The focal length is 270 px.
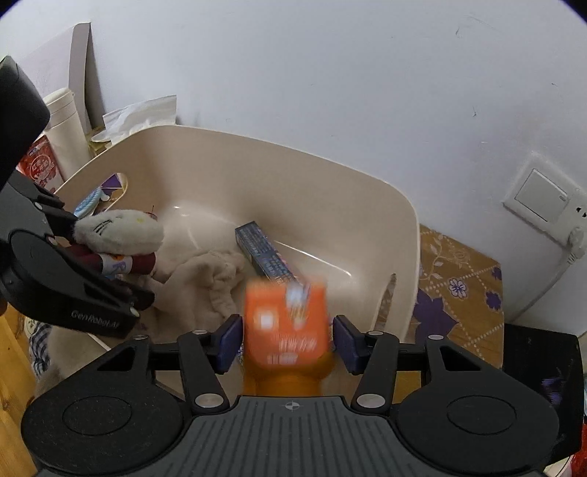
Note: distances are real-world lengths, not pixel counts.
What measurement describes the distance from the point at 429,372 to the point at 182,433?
0.066 m

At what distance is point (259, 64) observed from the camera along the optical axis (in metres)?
0.291

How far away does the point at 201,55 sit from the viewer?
0.301 m

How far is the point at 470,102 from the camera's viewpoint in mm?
223

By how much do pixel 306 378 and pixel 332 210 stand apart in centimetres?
16.9

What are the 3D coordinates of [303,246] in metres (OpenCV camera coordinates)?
(0.014, -0.007, 0.278)

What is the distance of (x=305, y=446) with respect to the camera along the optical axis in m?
0.042

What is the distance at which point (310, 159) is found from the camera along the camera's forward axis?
0.220 meters

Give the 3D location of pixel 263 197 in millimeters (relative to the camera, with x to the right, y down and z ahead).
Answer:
(-25, -56, 263)

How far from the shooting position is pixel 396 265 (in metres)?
0.197

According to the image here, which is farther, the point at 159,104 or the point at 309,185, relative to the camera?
the point at 159,104

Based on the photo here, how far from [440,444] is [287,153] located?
0.748ft

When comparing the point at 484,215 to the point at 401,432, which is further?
the point at 484,215

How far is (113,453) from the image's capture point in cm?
3.2

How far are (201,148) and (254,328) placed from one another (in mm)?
209

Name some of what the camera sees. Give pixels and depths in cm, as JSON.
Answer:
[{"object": "orange pack", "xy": [286, 323], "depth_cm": 11.0}]

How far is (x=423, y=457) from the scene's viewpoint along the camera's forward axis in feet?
0.117

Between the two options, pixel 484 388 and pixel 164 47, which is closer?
pixel 484 388
